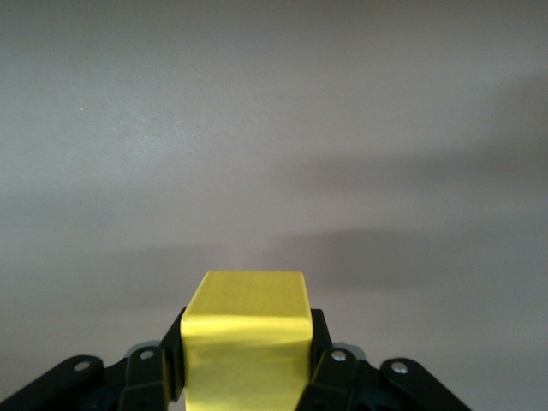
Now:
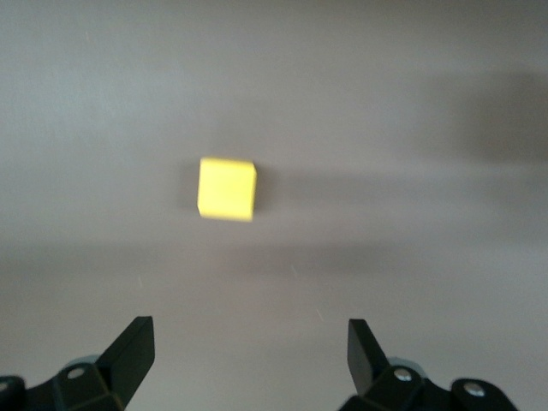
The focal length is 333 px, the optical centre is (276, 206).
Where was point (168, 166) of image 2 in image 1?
[187, 239]
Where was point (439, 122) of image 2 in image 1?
[524, 142]
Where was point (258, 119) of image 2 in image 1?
[284, 172]
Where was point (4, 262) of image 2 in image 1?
[33, 358]
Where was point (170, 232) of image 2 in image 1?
hidden
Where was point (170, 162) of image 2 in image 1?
[189, 234]
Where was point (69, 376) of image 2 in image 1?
on the gripper
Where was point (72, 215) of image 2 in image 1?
[93, 303]
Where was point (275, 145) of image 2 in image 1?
[308, 199]
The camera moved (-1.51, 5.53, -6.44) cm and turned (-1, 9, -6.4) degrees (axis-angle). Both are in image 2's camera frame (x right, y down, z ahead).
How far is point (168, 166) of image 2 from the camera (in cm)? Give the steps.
Same point in image 1: (187, 239)
Lens distortion: small
Corrected for the turn = (187, 239) rotated by (1, -9, 6.4) degrees = (125, 221)
Shift in y = 221 − 166 = 55 px
Pixels from centre = 221 − 206 = 15 px
Depth = (focal length × move down − pixels from centre × move ahead) ÷ shift = (333 × 5.53 − 15 × (-6.44)) ÷ 55 = (1841.49 − (-96.6)) ÷ 55 = 1938.09 ÷ 55 = 35.2 cm
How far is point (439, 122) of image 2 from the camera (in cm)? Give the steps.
Same point in image 1: (524, 142)
Lens distortion: small
Corrected for the turn = (524, 142) rotated by (1, -9, 6.4) degrees = (456, 165)
Shift in y = 165 − 122 = 43 px
Pixels from centre = 165 − 206 = -41 px
Depth = (focal length × move down − pixels from centre × move ahead) ÷ shift = (333 × 5.53 − (-41) × (-6.44)) ÷ 43 = (1841.49 − 264.04) ÷ 43 = 1577.45 ÷ 43 = 36.7 cm
